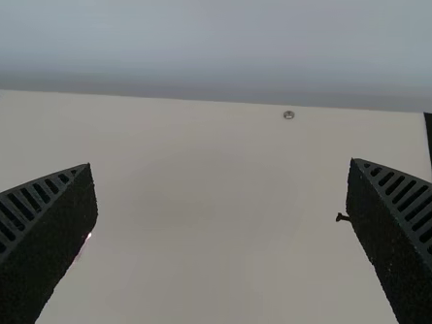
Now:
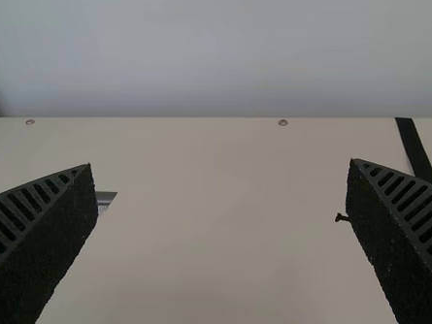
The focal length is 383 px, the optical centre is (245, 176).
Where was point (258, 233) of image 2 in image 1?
[254, 295]
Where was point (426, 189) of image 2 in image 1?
on the gripper
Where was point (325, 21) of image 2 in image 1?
out of view
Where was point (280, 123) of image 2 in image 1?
[285, 115]
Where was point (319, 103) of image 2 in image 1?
[335, 84]
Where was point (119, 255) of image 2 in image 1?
[100, 318]
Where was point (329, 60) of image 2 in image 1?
[351, 36]
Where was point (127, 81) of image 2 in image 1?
[102, 49]
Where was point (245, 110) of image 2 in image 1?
[245, 87]
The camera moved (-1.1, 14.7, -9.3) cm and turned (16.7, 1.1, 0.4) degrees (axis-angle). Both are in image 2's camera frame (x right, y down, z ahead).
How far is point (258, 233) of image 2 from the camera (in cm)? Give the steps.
Same point in image 1: (254, 295)
Lens distortion: small
With the camera's turn undone = (254, 295) rotated by (-16.7, -1.1, -0.4) degrees = (249, 434)
Parallax in y = 434 − 233 = 201 px
Pixels from centre = 434 − 176 = 258 px
Depth = (focal length × move down − pixels from centre × move ahead) / parallax = (383 × 14.7 − 258 × (-9.3)) / 201 = (5630.1 − (-2399.4)) / 201 = 8029.5 / 201 = 39.9 cm
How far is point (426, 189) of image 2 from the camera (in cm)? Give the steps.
Same point in image 1: it moves with the camera, so can't triangulate
Depth by eye ≈ 9.6 cm
